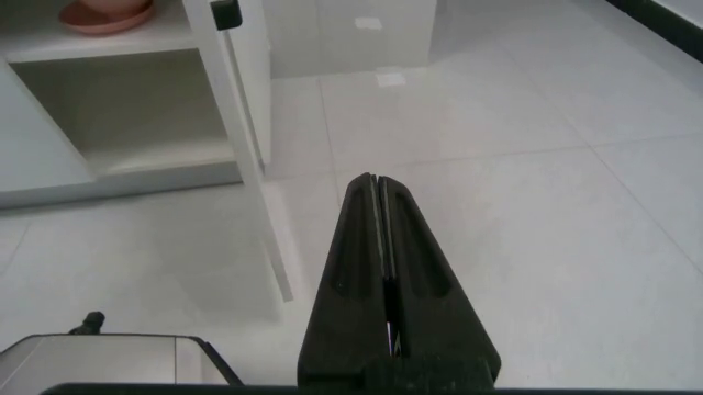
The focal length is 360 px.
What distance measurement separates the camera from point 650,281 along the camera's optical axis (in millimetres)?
820

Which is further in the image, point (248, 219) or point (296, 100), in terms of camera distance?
point (296, 100)

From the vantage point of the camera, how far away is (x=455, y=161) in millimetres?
1065

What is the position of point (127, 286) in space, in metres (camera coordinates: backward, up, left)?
(-0.798, -0.197, 0.488)

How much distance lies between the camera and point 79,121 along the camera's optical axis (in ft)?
3.112

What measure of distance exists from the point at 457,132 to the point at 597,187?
1.368 ft

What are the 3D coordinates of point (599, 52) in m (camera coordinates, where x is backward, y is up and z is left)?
(-1.464, 0.597, -1.024)

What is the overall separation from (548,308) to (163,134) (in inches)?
39.25

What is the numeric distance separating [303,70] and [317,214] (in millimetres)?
706

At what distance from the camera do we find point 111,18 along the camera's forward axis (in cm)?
68.6

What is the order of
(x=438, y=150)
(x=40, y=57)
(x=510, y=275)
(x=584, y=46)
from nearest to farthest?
(x=40, y=57), (x=510, y=275), (x=438, y=150), (x=584, y=46)

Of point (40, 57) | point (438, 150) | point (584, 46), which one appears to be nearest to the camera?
point (40, 57)

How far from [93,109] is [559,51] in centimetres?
167.4

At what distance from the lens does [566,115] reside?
1198 mm

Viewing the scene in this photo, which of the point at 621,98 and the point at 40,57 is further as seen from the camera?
the point at 621,98

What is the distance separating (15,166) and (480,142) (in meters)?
1.184

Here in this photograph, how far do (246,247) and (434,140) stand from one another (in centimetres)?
64.1

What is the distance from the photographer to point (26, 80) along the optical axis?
2.298ft

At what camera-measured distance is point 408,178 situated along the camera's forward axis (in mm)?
1014

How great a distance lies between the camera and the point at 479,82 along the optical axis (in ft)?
4.328

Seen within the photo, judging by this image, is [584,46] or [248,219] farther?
[584,46]

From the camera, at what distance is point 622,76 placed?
4.436 feet

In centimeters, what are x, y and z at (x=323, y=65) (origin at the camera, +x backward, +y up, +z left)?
(-136.1, 50.0, 9.5)
